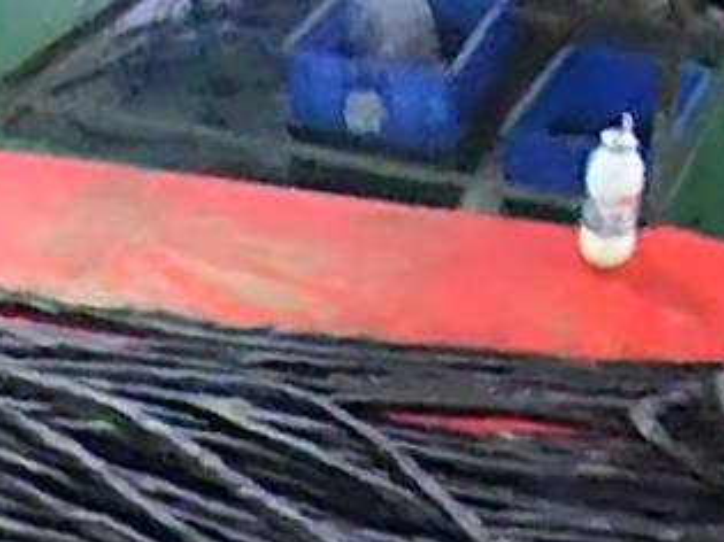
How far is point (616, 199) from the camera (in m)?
1.423
